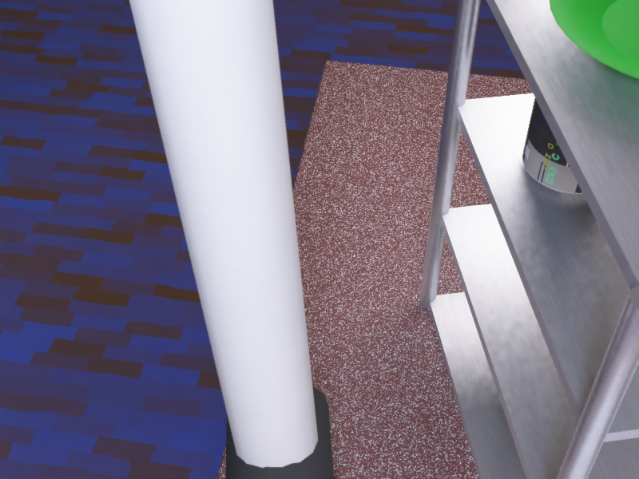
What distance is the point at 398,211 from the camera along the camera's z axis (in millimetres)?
1072

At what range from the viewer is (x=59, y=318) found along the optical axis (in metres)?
2.042

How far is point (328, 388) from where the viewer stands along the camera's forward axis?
2.957 feet

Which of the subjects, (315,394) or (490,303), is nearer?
(315,394)

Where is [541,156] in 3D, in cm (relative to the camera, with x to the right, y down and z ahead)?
(16.8, -6.3, 68.4)

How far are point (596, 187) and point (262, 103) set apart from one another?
0.204m

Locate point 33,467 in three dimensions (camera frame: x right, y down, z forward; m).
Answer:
(-0.567, 0.453, 1.787)

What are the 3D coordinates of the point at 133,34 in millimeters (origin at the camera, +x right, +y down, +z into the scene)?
(-580, -639, 2809)

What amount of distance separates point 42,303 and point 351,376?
4.397ft

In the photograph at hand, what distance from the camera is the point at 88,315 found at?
6.719 ft

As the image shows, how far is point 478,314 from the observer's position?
0.785 metres

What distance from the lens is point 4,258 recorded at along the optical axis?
2.168 m

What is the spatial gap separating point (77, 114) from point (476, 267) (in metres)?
1.944

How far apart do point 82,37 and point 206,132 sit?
2531 millimetres

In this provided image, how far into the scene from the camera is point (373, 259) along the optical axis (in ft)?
3.347

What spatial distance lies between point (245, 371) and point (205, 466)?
1.281 metres

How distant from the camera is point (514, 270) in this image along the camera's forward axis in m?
0.819

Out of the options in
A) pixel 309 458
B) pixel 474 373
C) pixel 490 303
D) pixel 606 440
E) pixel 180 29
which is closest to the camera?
pixel 180 29

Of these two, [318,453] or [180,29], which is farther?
[318,453]

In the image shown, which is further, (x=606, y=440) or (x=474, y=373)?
(x=474, y=373)

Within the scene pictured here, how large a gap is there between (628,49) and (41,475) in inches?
59.81

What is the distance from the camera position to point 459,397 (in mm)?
882

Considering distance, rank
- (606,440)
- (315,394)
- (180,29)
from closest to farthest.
1. (180,29)
2. (606,440)
3. (315,394)
